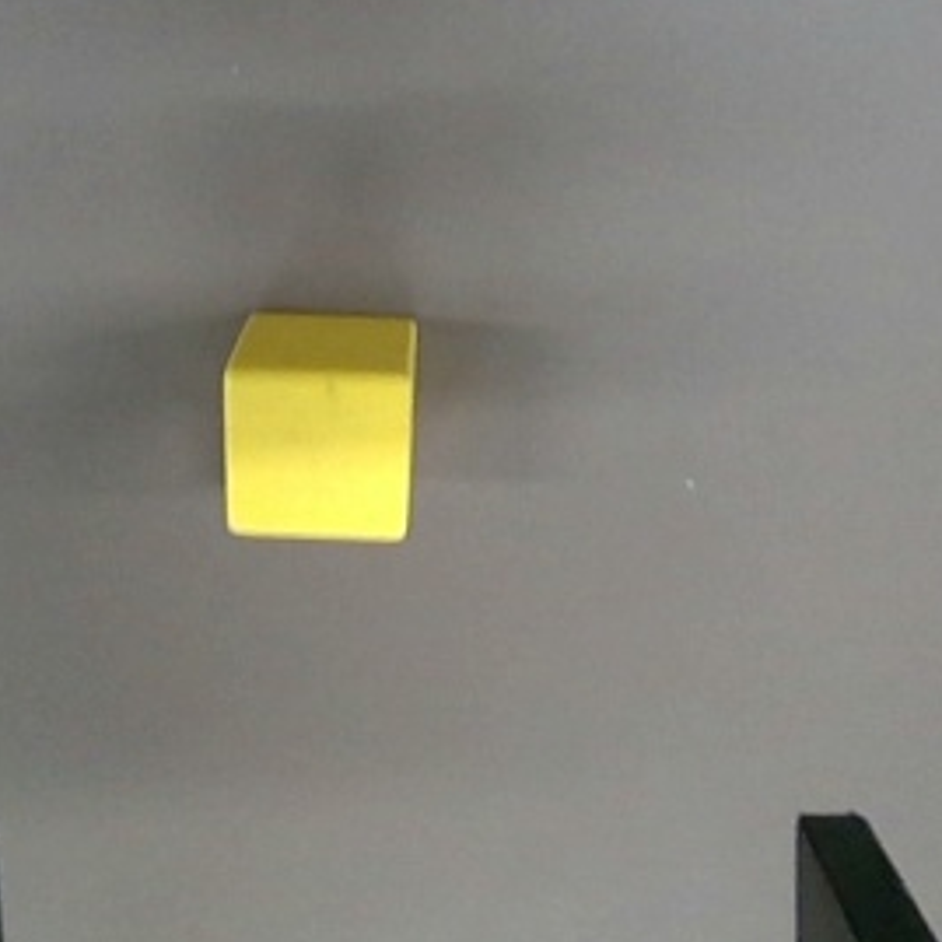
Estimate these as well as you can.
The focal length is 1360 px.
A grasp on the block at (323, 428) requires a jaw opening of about 2.1 inches.
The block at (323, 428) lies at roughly 14.3 inches from the camera.
